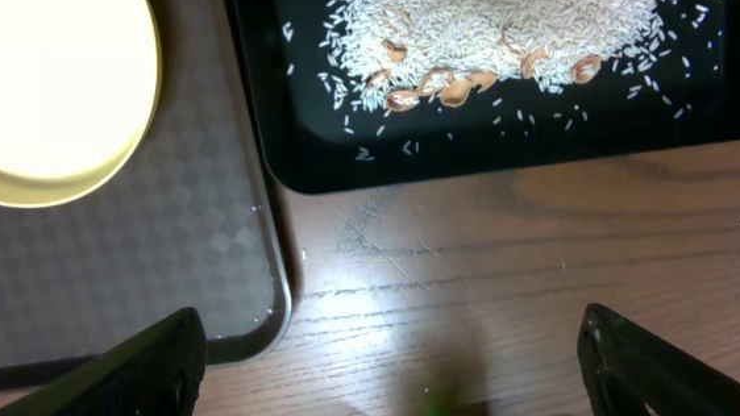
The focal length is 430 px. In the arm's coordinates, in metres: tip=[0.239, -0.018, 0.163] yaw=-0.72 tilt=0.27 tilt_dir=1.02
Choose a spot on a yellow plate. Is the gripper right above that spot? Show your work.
Yellow plate: pixel (63, 55)
Where the gripper would land: (397, 196)
Error right in the image ≈ -0.207 m
Error up in the image ≈ 0.084 m
Image right, in the arm's axes = (cos(yaw), sin(yaw)) = (cos(-0.72), sin(-0.72)) = (0.752, -0.659)
Image up, in the arm's axes = (-sin(yaw), cos(yaw)) = (0.659, 0.752)
Move = error right × image right + error up × image up = -0.207 × (0.752, -0.659) + 0.084 × (0.659, 0.752) = (-0.100, 0.200) m
Target = tip + move = (0.239, -0.018) + (-0.100, 0.200) = (0.139, 0.182) m
Distance to move = √((-0.100)² + 0.200²) = 0.224 m
Lined up (within 0.02 m)? 0.224 ≥ 0.02, so no
